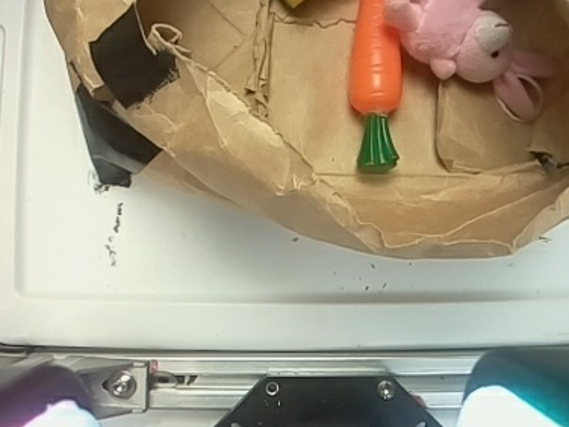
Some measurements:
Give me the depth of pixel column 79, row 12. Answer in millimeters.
176 mm.
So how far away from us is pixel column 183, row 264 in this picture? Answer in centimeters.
28 cm.
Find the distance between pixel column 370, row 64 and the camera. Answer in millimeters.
270 mm.
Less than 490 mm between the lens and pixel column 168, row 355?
Yep.
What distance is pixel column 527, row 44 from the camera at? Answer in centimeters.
29 cm.
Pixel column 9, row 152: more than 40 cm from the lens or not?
Nope.
